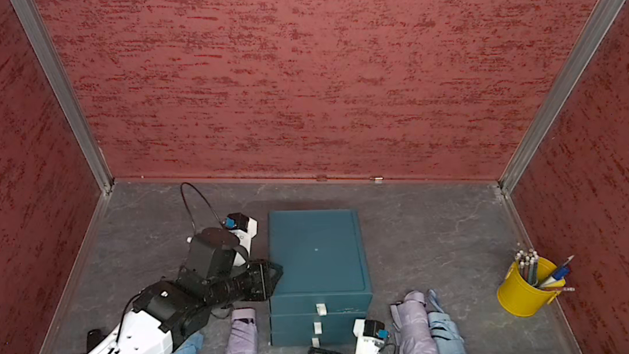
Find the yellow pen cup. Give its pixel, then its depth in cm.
(518, 297), 92.7 cm
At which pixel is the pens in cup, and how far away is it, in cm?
(527, 259), 85.7 cm
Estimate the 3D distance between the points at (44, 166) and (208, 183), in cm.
42.8
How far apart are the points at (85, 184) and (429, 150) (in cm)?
96.7
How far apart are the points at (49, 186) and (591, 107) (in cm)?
124.9
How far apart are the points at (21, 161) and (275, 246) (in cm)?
56.7
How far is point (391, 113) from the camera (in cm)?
109.2
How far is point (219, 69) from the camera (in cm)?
98.4
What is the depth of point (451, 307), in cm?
98.4
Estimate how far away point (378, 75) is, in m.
0.998
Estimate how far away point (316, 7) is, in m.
0.876
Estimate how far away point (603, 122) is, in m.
0.904
